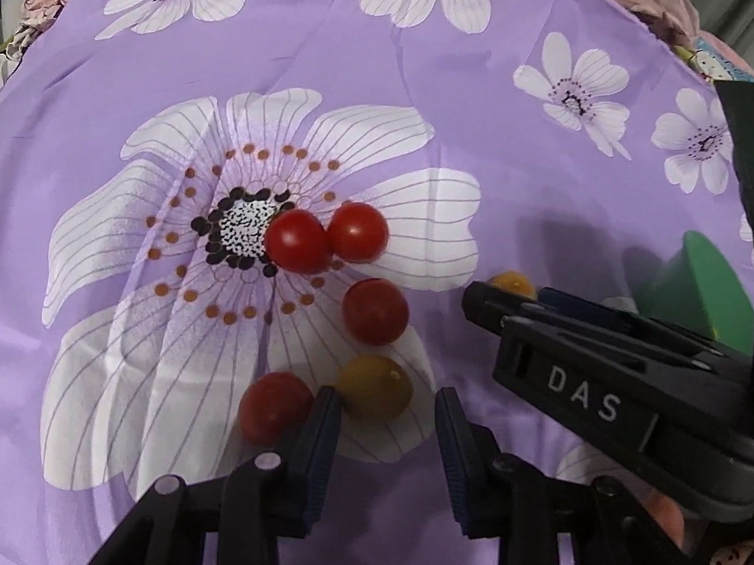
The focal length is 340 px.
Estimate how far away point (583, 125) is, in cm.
37.1
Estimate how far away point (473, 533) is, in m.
0.065
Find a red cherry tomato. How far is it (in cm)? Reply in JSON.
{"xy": [275, 404], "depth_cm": 10.6}
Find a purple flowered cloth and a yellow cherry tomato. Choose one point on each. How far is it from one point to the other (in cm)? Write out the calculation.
Purple flowered cloth: at (392, 85), depth ~ 23.7 cm
Yellow cherry tomato: at (374, 386), depth ~ 11.6 cm
Offset in the image plane ~ 21.0 cm
Depth offset = 23.7 - 11.6 = 12.1 cm
Straight-line distance = sqrt(offset in the image plane**2 + depth offset**2) = sqrt(21.0**2 + 12.1**2) = 24.2 cm
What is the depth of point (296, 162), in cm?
16.0
